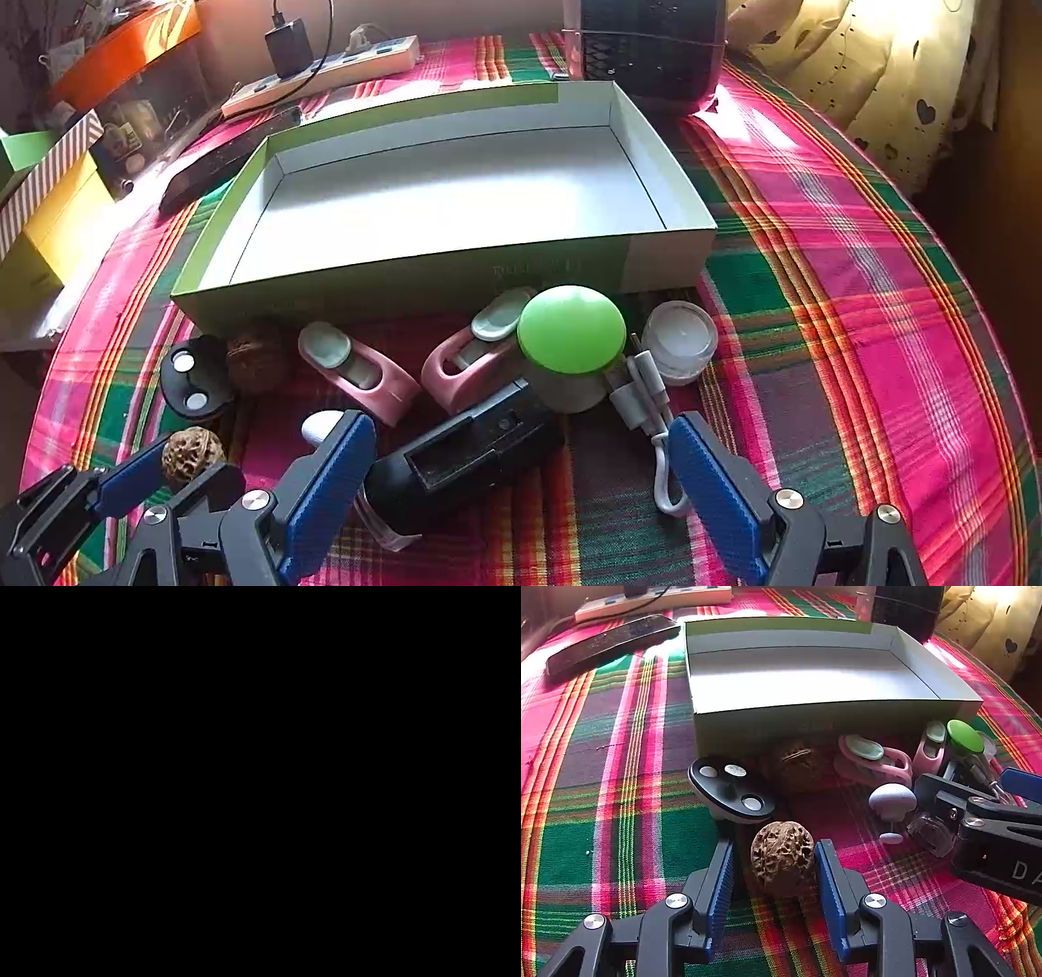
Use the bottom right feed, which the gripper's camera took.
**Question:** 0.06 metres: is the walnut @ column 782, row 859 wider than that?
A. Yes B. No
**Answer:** B.

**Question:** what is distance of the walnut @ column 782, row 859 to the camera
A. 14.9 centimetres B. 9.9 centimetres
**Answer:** B.

